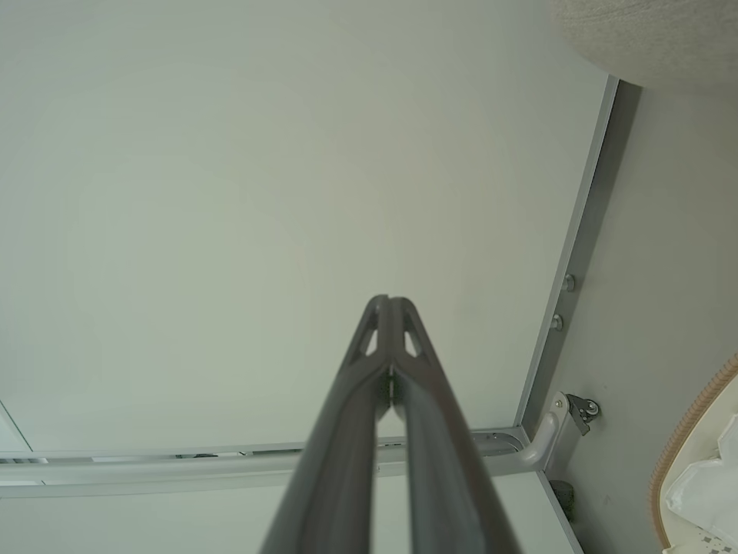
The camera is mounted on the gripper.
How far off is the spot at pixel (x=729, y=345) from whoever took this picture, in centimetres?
45.9 cm.

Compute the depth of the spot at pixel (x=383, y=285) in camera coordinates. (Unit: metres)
0.719 m.

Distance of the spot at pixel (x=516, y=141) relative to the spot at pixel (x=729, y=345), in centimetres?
41.0 cm.

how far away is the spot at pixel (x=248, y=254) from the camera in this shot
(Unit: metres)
0.672 m.

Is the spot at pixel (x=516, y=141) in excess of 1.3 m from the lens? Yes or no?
No.

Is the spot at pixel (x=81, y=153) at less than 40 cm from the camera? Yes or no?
No.

